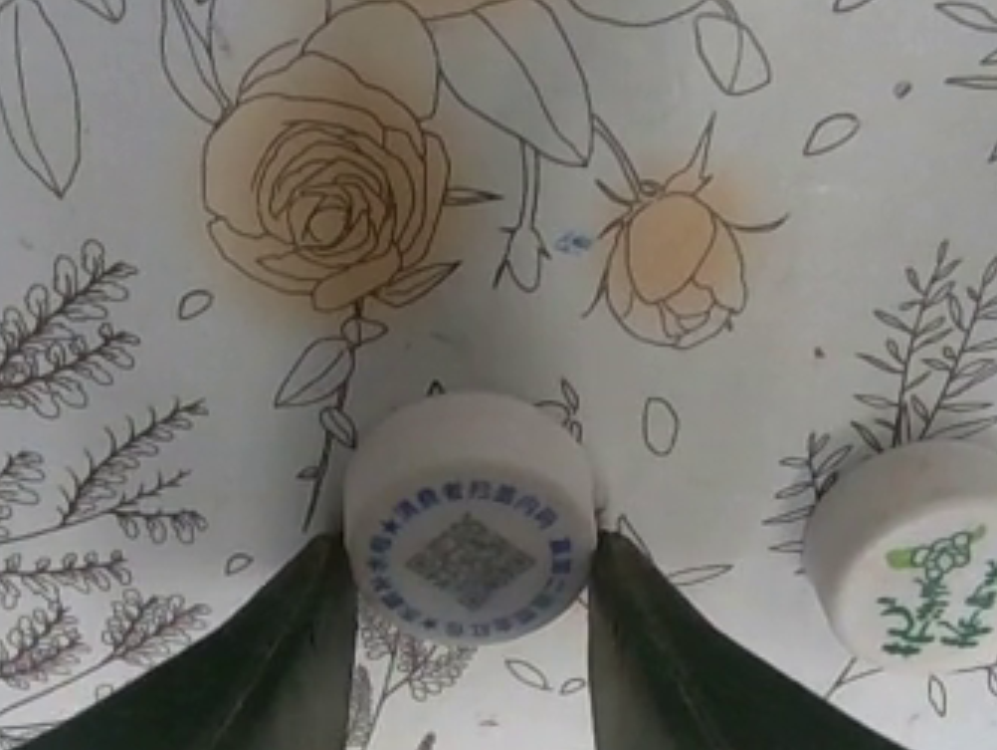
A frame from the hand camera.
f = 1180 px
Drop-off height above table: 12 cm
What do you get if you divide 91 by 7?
Dividing 91 by 7 gives 13.
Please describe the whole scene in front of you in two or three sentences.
I'm looking down at a pale surface decorated with outlines of flowers, leaves and sprigs, two of the blooms tinted orange. Between my dark gripper fingers is a white round cap with a square code and a ring of blue characters. A second white cap with a green printed design is at the right edge.
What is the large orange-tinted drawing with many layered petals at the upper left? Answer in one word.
Rose
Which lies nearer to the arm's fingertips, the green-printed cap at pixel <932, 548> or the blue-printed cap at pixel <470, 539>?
the blue-printed cap
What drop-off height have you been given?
12 cm
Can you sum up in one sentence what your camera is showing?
My gripper's two dark fingers are around a white round cap on a surface covered with line-drawn flowers and leaves, with another white cap off to the right.
